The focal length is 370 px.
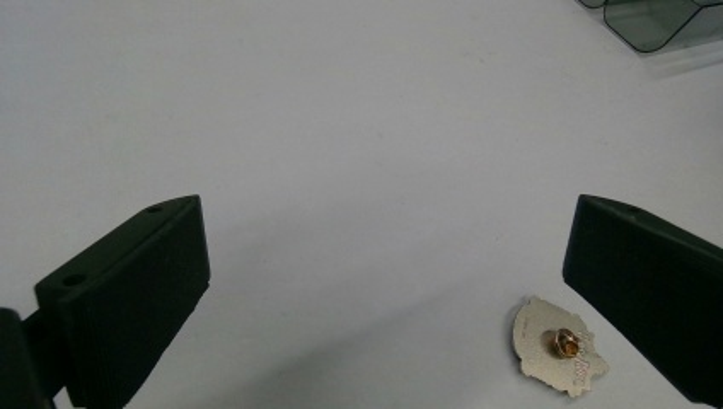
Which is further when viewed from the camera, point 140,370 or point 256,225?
point 256,225

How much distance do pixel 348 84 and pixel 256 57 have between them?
5.5 centimetres

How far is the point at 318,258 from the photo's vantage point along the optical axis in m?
0.15

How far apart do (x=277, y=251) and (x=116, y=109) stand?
10.6cm

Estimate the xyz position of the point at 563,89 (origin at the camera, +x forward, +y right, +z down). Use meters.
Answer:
(0.250, 0.139, -0.078)

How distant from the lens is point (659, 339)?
0.228 ft

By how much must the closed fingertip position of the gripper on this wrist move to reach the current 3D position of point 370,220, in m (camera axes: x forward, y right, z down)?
(0.054, -0.006, 0.001)

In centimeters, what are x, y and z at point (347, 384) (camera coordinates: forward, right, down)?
(12.8, -0.4, 6.3)

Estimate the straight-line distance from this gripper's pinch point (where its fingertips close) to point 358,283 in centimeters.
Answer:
4.6

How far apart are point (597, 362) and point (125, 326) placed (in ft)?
0.55

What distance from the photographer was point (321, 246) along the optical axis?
15.5 centimetres

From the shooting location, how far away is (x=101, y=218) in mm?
144

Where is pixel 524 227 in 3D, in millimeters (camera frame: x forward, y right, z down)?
(180, 80, 12)

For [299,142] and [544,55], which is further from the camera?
[544,55]

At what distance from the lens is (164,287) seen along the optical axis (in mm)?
72

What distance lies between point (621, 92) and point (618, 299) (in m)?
0.25

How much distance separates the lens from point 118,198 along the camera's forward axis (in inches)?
5.90

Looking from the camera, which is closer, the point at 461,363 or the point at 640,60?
the point at 461,363

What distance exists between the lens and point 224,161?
16.9 cm

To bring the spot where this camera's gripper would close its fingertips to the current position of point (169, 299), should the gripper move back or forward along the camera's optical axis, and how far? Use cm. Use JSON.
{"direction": "back", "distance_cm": 3.9}

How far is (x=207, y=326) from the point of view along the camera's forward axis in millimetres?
130

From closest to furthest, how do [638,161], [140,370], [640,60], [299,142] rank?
[140,370] → [299,142] → [638,161] → [640,60]

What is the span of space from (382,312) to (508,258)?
6.7 centimetres

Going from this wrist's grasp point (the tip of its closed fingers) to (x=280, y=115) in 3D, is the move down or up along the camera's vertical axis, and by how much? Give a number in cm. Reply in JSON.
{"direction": "up", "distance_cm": 5.3}

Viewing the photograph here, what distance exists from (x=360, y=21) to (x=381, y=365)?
21.6 cm

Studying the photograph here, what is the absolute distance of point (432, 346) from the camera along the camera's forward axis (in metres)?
0.14

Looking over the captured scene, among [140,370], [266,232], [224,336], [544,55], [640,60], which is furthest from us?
[640,60]
